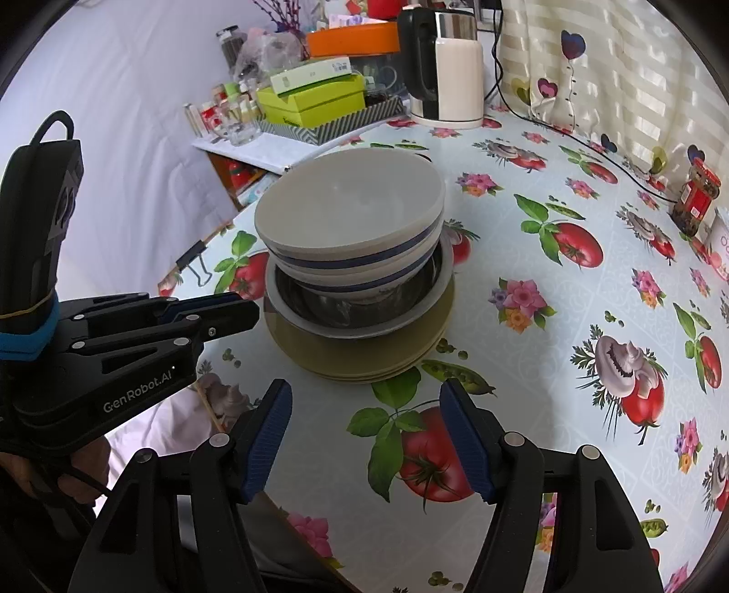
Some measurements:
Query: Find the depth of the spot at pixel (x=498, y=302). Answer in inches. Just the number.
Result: 8.5
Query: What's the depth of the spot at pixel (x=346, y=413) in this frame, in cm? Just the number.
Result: 19.0
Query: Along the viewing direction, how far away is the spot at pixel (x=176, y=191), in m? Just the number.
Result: 0.822
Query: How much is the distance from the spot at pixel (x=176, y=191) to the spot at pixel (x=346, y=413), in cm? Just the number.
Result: 108.0
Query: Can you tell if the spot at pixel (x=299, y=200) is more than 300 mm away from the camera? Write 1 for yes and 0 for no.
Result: 0
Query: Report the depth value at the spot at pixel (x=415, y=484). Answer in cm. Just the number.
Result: 15.5
